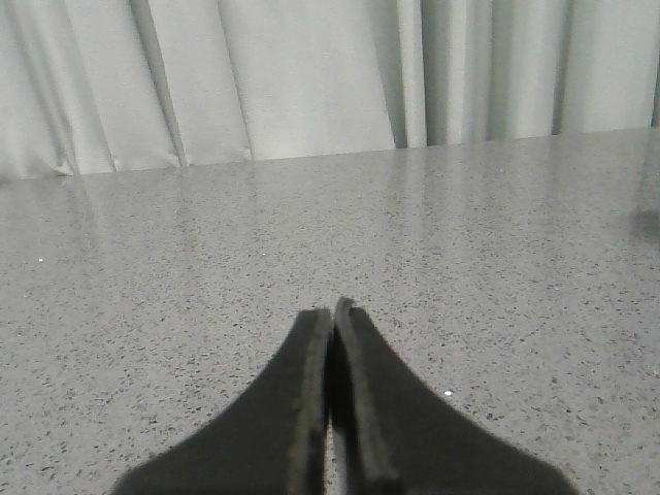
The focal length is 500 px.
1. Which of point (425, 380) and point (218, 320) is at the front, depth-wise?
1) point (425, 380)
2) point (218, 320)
1
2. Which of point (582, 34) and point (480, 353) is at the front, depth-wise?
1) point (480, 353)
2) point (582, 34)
1
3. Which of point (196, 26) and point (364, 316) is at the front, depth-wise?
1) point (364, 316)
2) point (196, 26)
1
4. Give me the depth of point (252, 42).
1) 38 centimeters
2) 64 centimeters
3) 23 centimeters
2
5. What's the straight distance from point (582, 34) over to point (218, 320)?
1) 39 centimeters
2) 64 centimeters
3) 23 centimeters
2
